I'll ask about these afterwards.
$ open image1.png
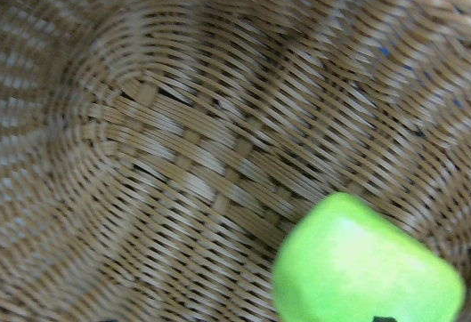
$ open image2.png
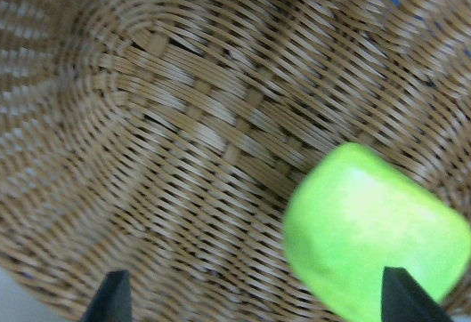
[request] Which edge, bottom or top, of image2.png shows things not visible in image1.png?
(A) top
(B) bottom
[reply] (B)
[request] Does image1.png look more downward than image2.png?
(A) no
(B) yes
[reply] (A)
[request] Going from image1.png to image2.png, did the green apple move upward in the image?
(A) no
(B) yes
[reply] (B)
